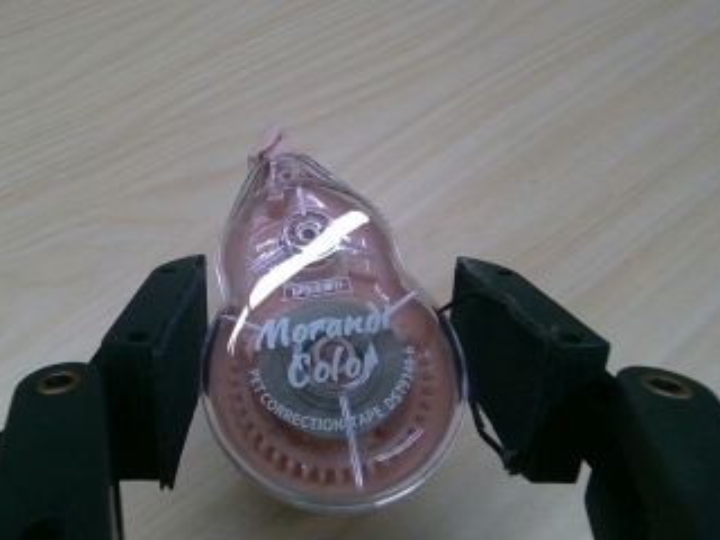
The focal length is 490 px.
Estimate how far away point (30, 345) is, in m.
0.15
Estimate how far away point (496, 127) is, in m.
0.20
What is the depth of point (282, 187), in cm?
10.4
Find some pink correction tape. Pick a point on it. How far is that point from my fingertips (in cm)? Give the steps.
Where the fingertips would meet: pixel (332, 302), depth ≈ 11.4 cm
Pink correction tape: pixel (334, 388), depth ≈ 7.6 cm
Forward = object depth - fingertip depth = 7.6 - 11.4 = -3.8 cm
Right of the fingertips ≈ -0.3 cm
Down from the fingertips ≈ 1.1 cm
Distance = sqrt(forward^2 + right^2 + down^2) = sqrt((-3.8)^2 + (-0.3)^2 + 1.1^2) = 4.0 cm
